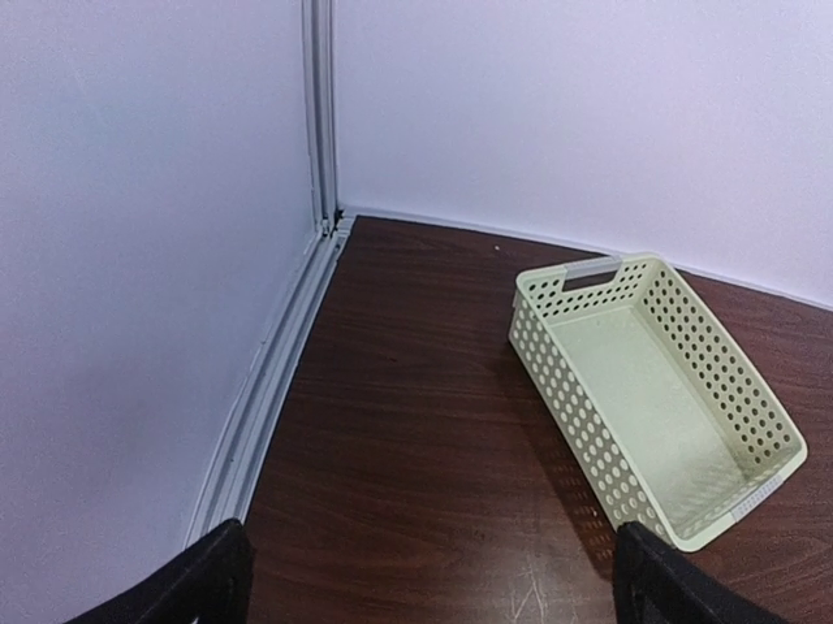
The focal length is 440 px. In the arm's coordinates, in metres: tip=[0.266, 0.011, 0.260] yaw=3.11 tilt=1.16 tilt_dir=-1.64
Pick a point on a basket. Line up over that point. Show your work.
Basket: at (678, 432)
Where the gripper would land: (404, 620)
Error right in the image ~ 0.282 m
Error up in the image ~ 0.166 m
Image right, in the arm's axes = (cos(yaw), sin(yaw)) = (cos(3.11), sin(3.11)) = (-1.000, 0.032)
Image up, in the arm's axes = (-sin(yaw), cos(yaw)) = (-0.032, -1.000)
Move = error right * image right + error up * image up = 0.282 * (-1.000, 0.032) + 0.166 * (-0.032, -1.000) = (-0.287, -0.157) m
New position = tip + move = (0.266, 0.011) + (-0.287, -0.157) = (-0.021, -0.146) m
Length of the move = sqrt((-0.287)**2 + (-0.157)**2) = 0.327 m
Lined up before the move (within 0.02 m)? 0.327 >= 0.02, so no
